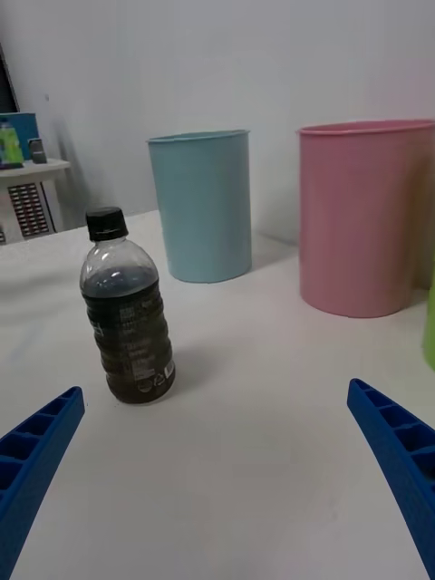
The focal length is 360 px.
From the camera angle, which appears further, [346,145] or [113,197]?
[113,197]

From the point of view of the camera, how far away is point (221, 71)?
710 millimetres

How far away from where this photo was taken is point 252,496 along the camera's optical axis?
0.835ft

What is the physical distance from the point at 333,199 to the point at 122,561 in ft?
1.256

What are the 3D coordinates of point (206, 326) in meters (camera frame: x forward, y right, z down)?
(0.468, -0.010, 0.044)

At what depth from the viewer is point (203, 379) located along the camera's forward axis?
14.72 inches

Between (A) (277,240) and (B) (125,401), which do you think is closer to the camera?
(B) (125,401)

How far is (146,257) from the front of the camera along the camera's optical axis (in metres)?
0.313

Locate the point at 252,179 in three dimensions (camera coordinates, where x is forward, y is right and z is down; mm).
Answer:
(752, 81, -238)

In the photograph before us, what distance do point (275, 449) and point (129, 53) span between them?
1.115 m

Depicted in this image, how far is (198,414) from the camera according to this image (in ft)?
1.080

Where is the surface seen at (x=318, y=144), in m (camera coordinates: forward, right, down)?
(0.391, 0.115, -0.163)

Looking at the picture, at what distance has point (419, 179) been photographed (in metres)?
0.378

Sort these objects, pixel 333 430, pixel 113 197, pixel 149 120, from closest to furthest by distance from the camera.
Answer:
pixel 333 430, pixel 149 120, pixel 113 197

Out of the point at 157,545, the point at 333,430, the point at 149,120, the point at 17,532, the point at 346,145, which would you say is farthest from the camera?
the point at 149,120

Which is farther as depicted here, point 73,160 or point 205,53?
point 73,160

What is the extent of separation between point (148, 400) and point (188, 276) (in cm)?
27.7

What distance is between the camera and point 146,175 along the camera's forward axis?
1.175 meters

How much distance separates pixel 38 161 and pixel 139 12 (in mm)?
953

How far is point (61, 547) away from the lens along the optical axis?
0.763ft

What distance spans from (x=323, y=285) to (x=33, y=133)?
186.0cm

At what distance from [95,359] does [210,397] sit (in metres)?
0.156

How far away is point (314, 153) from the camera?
401mm
